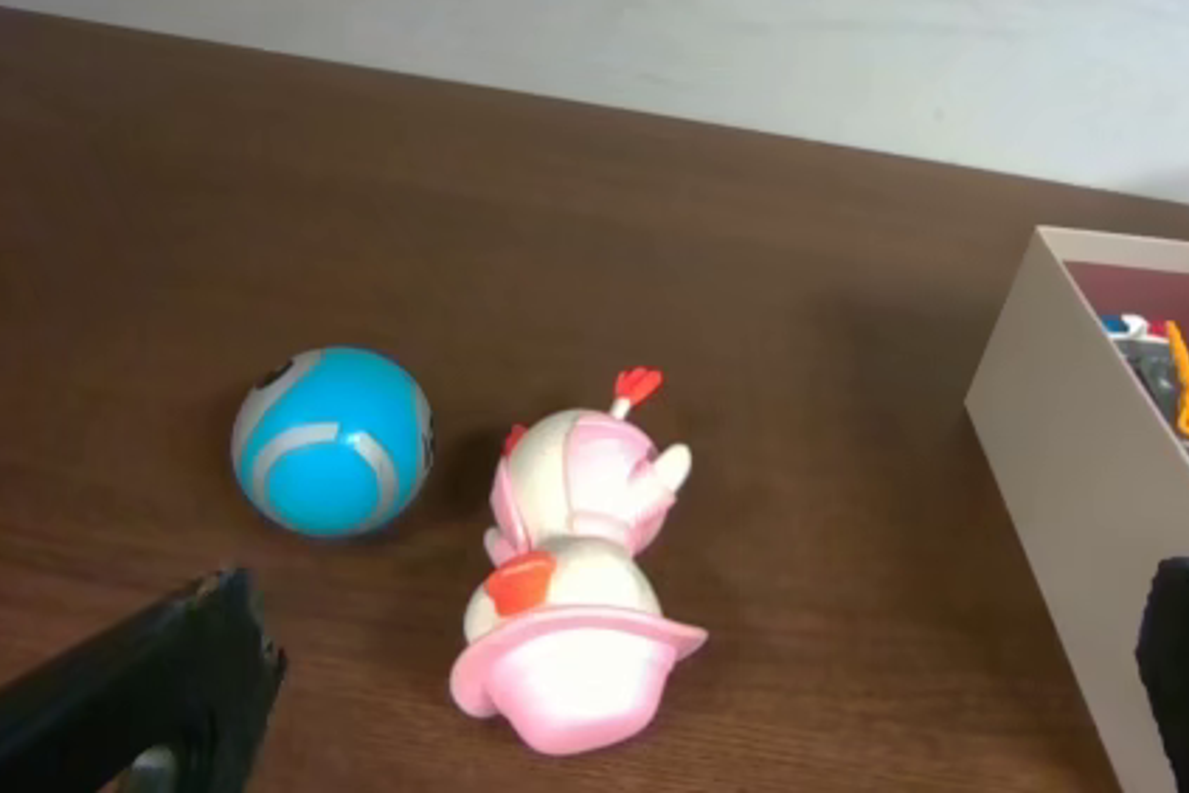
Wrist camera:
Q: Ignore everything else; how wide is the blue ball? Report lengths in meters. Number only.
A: 0.054
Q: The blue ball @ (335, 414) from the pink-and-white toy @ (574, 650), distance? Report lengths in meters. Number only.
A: 0.100
